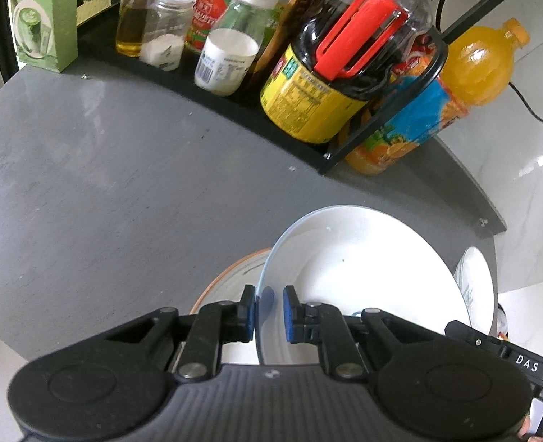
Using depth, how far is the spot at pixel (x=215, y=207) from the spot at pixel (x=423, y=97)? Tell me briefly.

23.8 cm

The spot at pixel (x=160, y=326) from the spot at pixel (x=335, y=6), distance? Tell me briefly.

Around 26.6 cm, point to point.

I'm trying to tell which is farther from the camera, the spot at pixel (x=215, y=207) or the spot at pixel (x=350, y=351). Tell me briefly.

The spot at pixel (x=215, y=207) is further.

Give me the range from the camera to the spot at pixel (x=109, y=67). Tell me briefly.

The depth is 23.6 cm.

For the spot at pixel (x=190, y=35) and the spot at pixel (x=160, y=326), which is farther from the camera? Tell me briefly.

The spot at pixel (x=190, y=35), by depth.

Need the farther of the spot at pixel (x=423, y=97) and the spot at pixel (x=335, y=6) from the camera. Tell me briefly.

The spot at pixel (x=423, y=97).

